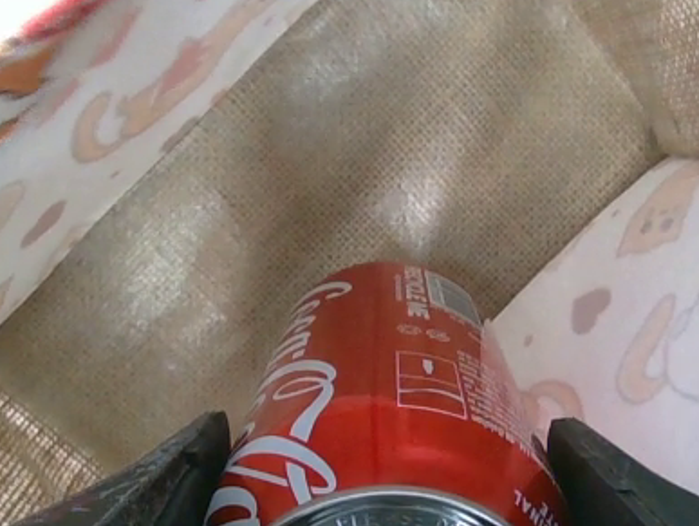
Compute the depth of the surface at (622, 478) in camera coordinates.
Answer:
3.8 inches or so.
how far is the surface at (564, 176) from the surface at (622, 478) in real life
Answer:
~6.5 inches
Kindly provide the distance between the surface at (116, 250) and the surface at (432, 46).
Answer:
About 4.8 inches apart.
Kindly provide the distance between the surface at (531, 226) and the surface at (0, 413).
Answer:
Somewhere around 7.5 inches.
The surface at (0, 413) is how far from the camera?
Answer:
The depth is 9.4 inches.
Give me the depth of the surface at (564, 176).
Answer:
Approximately 9.6 inches.
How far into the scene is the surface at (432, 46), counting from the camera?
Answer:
I'd say 9.3 inches.
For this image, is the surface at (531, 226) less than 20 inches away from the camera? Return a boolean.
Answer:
True
